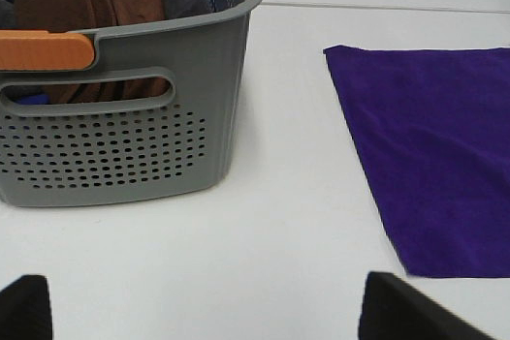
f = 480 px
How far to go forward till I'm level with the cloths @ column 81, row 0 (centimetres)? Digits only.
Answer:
40.7
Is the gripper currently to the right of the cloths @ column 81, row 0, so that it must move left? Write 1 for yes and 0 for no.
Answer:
1
